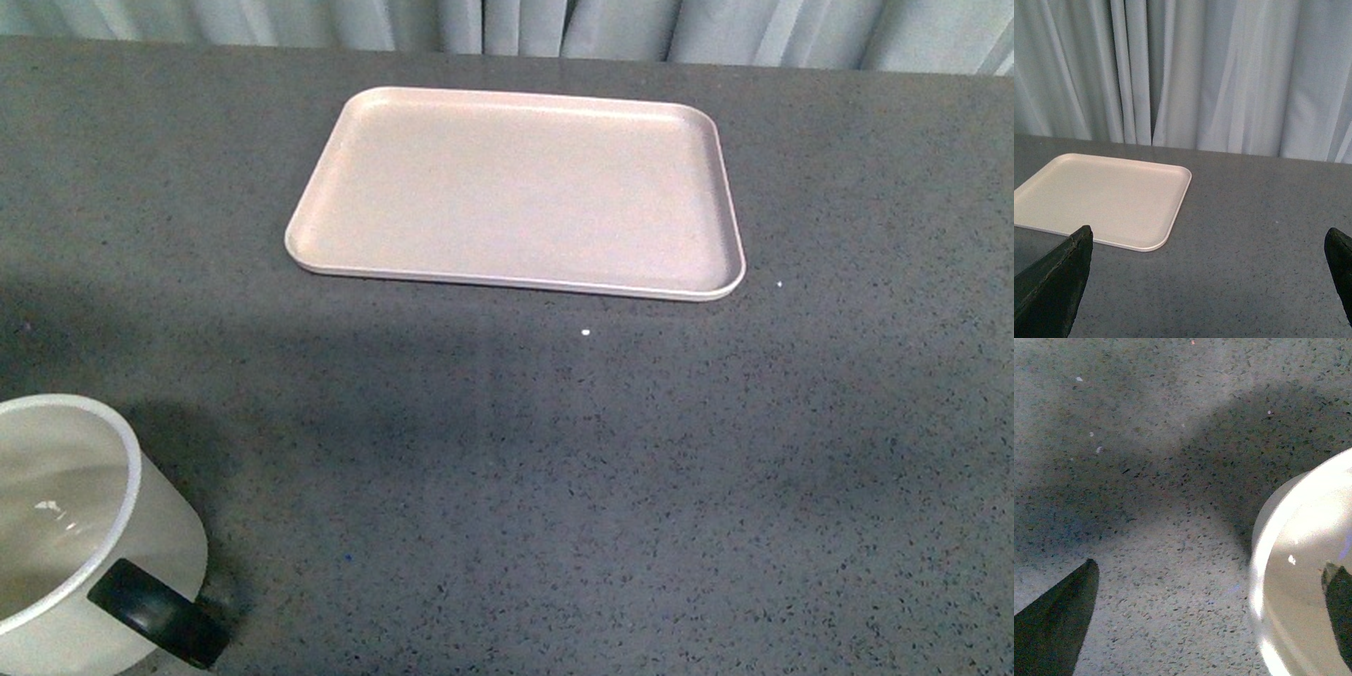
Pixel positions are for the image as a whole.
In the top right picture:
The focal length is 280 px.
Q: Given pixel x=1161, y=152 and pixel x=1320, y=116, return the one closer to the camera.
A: pixel x=1320, y=116
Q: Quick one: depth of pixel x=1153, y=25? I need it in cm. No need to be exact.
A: 55
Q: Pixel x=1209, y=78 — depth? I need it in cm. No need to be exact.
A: 57
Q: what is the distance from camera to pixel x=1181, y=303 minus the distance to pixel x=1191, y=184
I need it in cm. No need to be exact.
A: -22
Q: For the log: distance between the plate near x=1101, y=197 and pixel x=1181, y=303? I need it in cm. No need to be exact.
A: 26
